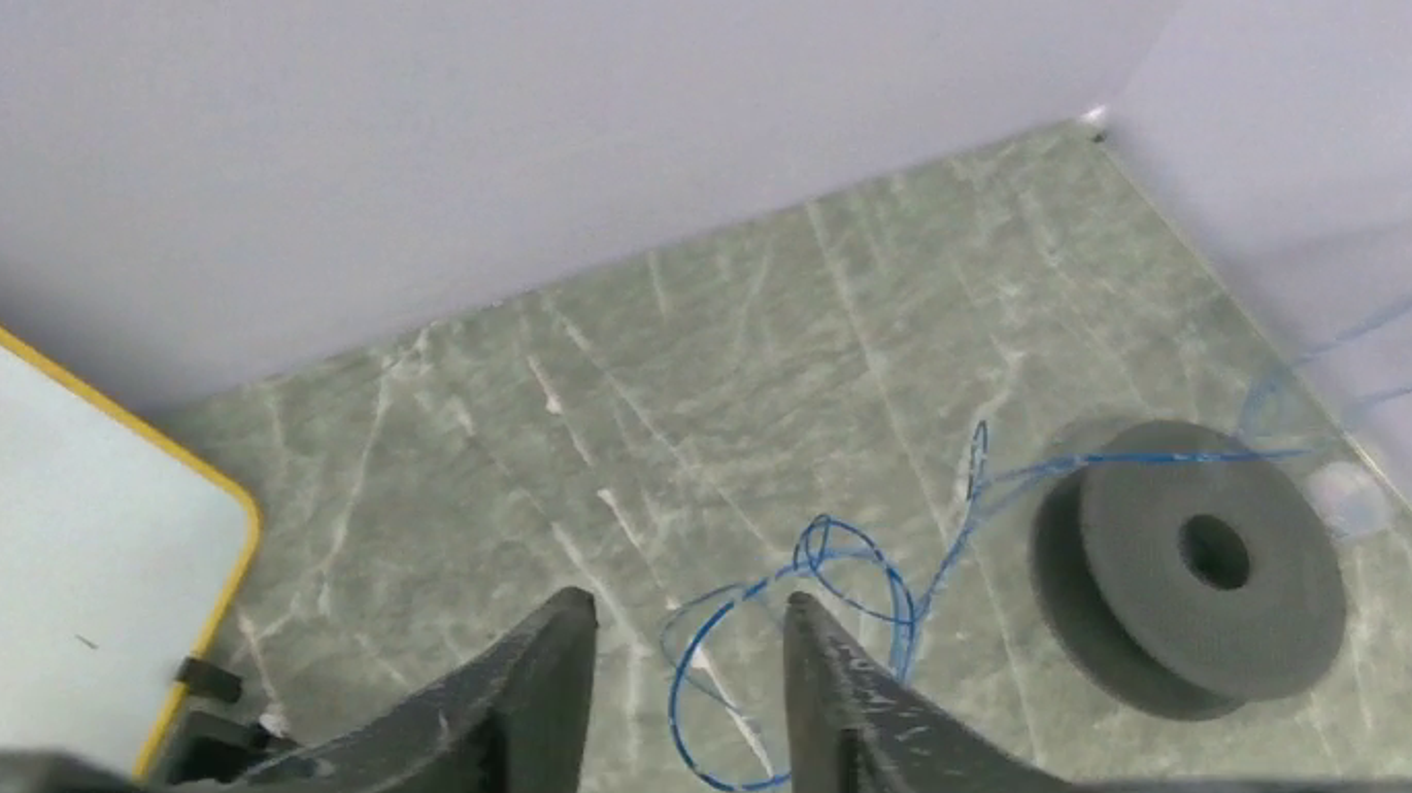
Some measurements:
Relative to the camera, the spool @ 1190,585 sits at a depth of 0.573 m.
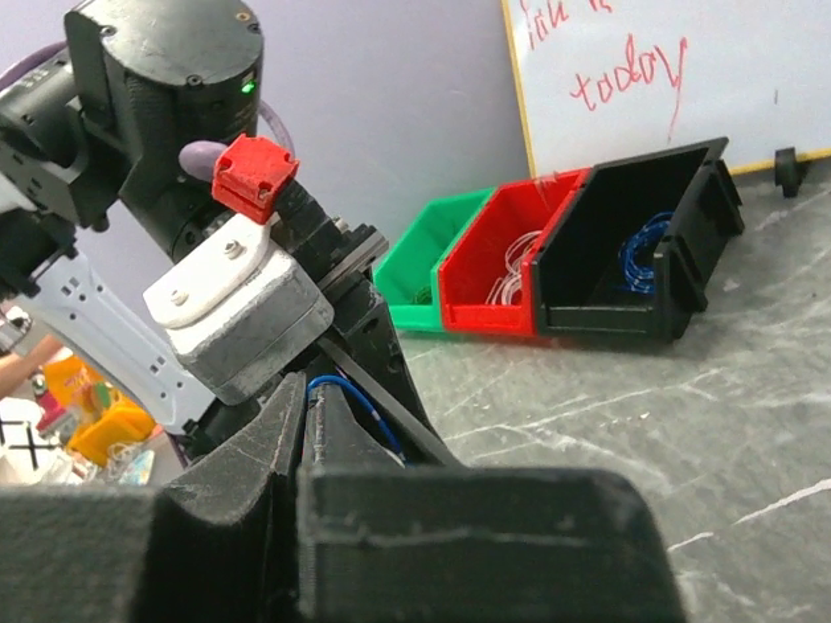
Relative to the camera, the black bin sits at a depth of 0.553 m.
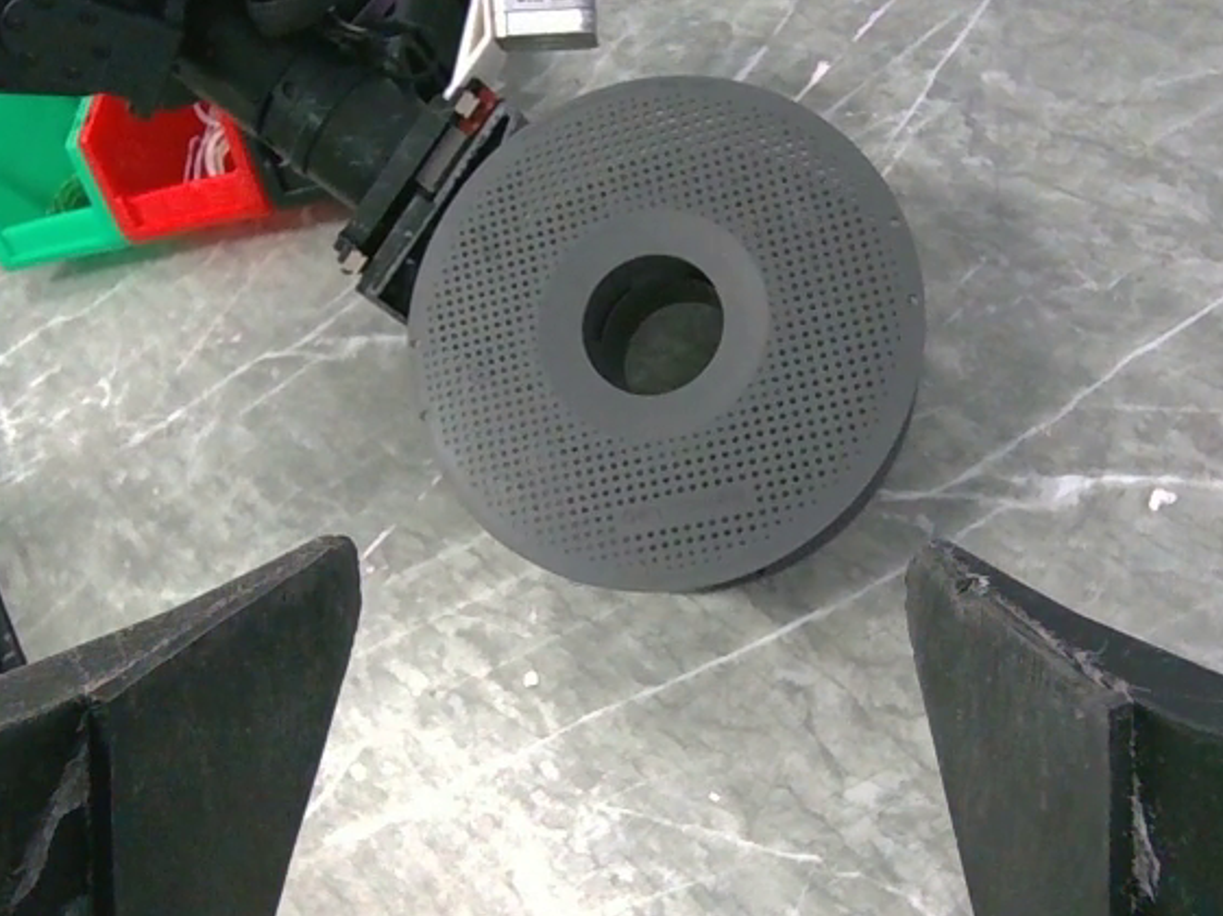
Relative to the camera, the flange sits at a depth of 0.342 m.
